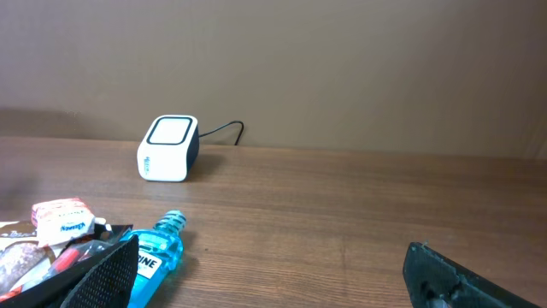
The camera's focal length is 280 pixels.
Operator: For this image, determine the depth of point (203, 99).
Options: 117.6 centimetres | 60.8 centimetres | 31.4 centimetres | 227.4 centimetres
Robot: 60.8 centimetres
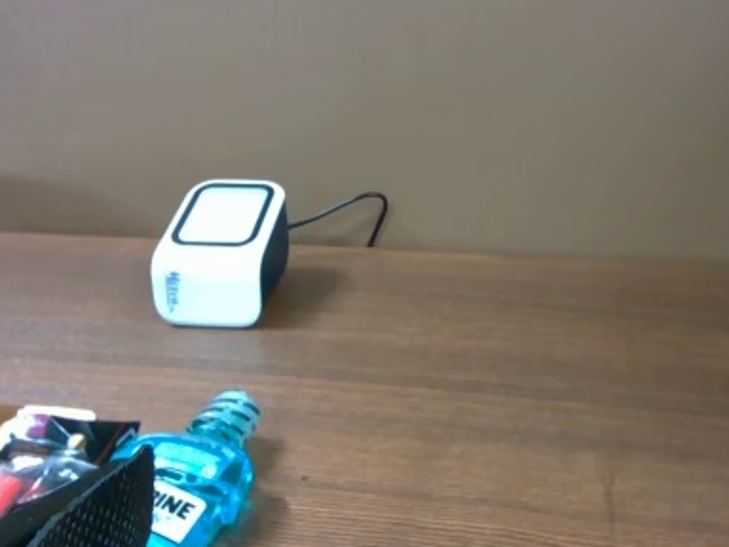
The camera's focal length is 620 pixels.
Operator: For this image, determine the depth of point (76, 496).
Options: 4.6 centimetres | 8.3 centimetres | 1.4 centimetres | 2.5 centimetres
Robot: 8.3 centimetres
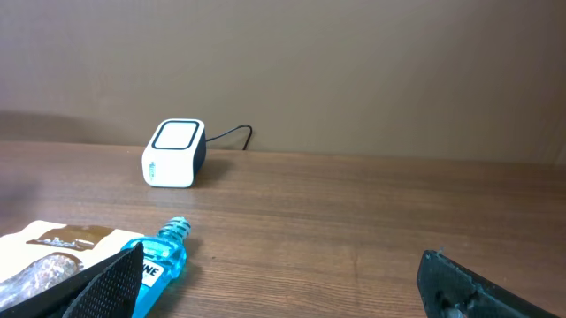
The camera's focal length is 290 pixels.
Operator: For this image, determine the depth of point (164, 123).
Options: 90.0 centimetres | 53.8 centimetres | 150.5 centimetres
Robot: 53.8 centimetres
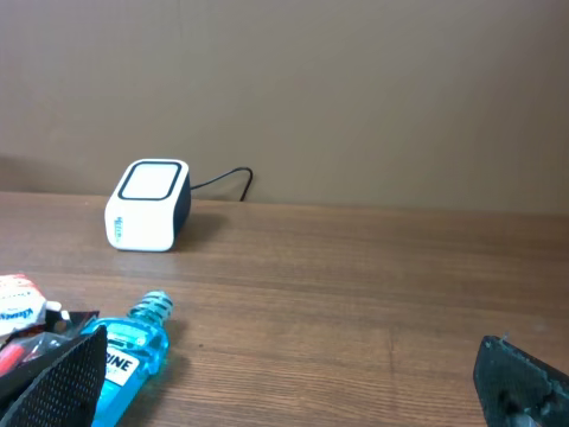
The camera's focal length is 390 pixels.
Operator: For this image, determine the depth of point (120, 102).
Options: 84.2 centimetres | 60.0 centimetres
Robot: 60.0 centimetres
